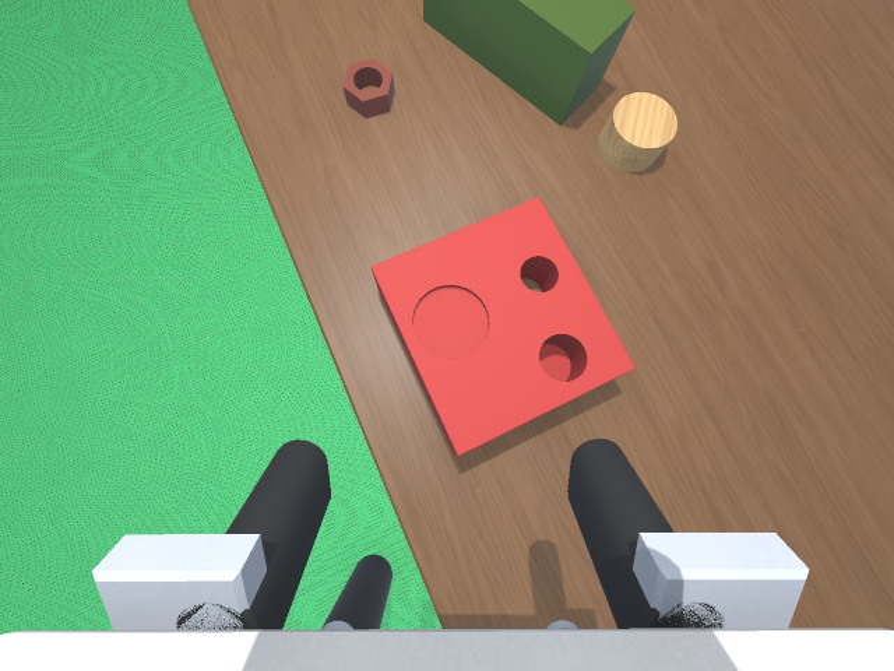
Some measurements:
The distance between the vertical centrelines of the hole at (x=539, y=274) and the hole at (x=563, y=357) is 51 millimetres.
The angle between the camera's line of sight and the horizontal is 77 deg.
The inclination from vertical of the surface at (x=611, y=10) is 90 deg.
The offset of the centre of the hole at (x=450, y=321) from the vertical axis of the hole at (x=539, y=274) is 60 millimetres.
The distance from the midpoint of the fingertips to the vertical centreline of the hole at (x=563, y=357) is 88 millimetres.
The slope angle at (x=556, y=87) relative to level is 90 deg.
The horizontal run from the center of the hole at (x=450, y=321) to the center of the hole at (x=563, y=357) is 67 millimetres.
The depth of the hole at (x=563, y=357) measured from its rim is 29 millimetres.
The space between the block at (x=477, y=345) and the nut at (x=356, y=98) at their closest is 123 millimetres.
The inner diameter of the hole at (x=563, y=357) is 28 millimetres.
